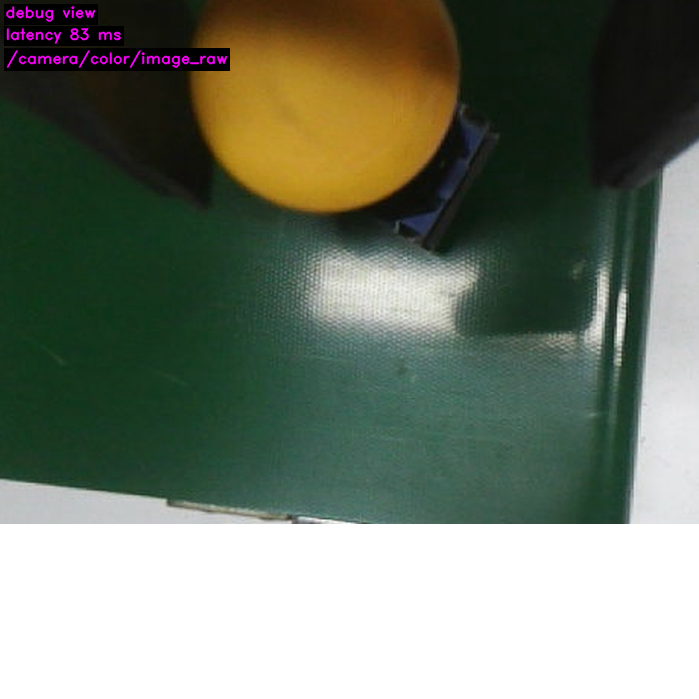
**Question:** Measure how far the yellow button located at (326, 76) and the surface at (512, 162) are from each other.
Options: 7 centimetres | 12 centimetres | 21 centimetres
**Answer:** 7 centimetres

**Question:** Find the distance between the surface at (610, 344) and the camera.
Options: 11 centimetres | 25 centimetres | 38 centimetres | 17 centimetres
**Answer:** 17 centimetres

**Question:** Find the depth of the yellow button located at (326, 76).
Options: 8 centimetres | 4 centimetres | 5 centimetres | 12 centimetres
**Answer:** 12 centimetres

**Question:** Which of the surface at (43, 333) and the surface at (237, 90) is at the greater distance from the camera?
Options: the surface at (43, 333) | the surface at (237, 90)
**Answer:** the surface at (43, 333)

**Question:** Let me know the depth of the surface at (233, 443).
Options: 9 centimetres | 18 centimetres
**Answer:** 18 centimetres

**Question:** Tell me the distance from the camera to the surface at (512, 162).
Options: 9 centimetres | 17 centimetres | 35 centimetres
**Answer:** 17 centimetres

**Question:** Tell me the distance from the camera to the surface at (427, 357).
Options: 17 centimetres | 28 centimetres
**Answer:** 17 centimetres

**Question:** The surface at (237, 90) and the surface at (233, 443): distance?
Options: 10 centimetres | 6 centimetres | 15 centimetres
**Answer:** 10 centimetres

